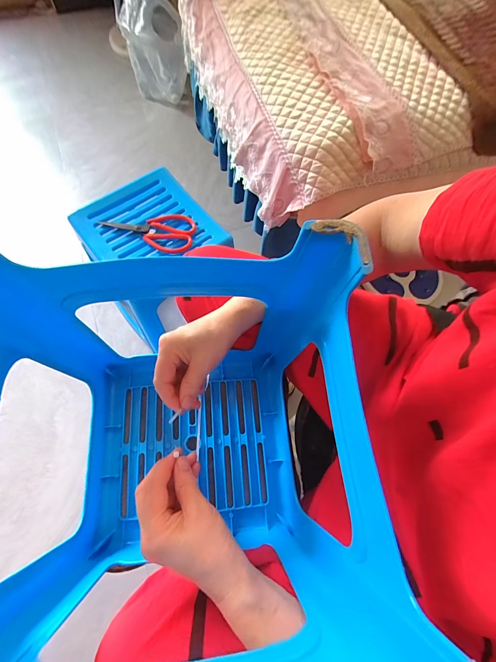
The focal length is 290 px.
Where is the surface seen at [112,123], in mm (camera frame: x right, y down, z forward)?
(-609, -924, 1305)

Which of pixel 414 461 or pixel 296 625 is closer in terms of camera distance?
pixel 296 625

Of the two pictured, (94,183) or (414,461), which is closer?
(414,461)

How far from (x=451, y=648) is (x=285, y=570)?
0.651 feet

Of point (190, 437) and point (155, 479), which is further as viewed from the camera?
point (190, 437)

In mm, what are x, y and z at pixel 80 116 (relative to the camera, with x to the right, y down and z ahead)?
(-731, -927, 1261)

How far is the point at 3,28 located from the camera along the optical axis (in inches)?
53.68

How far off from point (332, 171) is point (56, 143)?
1114 mm

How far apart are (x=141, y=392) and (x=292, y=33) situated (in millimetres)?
884

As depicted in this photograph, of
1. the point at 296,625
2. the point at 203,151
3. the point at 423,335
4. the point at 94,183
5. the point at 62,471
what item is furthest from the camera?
the point at 203,151

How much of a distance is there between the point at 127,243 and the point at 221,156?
49.0cm

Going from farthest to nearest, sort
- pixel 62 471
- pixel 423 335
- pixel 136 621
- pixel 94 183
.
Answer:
pixel 94 183
pixel 62 471
pixel 423 335
pixel 136 621

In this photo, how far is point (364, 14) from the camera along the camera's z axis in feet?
2.494

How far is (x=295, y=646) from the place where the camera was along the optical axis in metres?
0.213

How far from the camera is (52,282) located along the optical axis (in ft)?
0.874

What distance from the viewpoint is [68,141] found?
1109 mm

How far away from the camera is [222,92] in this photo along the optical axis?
0.725 metres

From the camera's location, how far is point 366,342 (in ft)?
1.359

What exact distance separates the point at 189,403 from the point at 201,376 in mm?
34

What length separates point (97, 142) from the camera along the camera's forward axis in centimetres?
114.8

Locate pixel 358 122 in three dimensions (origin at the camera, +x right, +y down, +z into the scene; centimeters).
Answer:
(22.2, -41.9, 60.3)

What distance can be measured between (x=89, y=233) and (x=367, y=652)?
2.422 feet

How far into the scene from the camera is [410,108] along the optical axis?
64.0cm
